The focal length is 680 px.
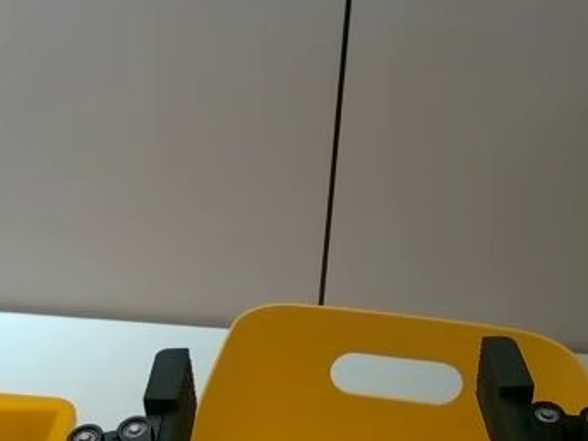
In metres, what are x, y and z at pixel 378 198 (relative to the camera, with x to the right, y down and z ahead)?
(0.065, -0.017, 0.521)

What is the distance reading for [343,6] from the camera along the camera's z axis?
448mm

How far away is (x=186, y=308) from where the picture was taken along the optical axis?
58.4 cm

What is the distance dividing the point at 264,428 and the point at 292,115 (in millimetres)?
219

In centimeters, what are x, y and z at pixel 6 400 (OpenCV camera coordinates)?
(-16.4, 10.3, 37.9)

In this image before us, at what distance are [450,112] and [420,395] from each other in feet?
0.711

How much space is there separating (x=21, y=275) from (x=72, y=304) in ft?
0.160

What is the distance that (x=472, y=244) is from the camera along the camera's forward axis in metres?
0.537

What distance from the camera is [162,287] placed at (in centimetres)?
57.4

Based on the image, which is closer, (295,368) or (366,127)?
(295,368)

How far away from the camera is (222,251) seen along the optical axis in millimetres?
555

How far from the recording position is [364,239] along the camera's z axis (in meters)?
0.542

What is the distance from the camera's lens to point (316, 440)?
43.5 cm

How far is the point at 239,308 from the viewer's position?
0.583 metres

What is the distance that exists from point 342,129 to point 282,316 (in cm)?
17.4

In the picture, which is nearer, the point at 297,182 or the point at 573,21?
the point at 573,21

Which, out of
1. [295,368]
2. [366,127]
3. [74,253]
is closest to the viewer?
[295,368]

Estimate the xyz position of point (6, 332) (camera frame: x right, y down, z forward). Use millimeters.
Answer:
(-237, 92, 554)

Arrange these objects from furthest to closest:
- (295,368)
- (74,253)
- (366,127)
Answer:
(74,253) → (366,127) → (295,368)

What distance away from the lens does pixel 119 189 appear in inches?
20.79

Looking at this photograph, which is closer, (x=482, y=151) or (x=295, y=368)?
(x=295, y=368)

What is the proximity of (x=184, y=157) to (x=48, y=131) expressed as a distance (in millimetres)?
101

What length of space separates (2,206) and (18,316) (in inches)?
3.88
